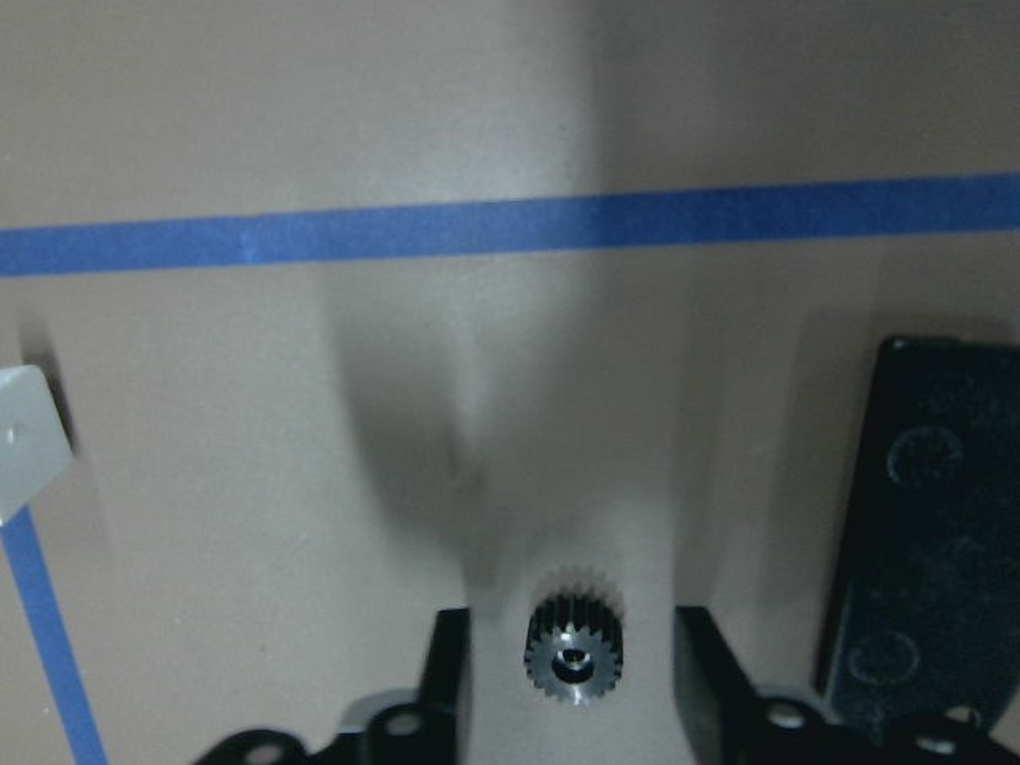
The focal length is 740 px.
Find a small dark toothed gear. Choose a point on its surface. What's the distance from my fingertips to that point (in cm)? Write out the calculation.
Where the fingertips would meet: pixel (571, 650), depth ≈ 16.0 cm
Small dark toothed gear: pixel (576, 633), depth ≈ 16.0 cm
Ahead = object depth − fingertip depth = 16.0 − 16.0 = 0.0 cm
Right of the fingertips ≈ 0.1 cm
Down from the fingertips ≈ -0.4 cm
Distance = √(ahead² + right² + down²) = √(0.0² + 0.1² + (-0.4)²) = 0.4 cm
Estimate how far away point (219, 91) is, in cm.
13.8
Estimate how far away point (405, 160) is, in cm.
13.9
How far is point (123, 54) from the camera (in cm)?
13.7
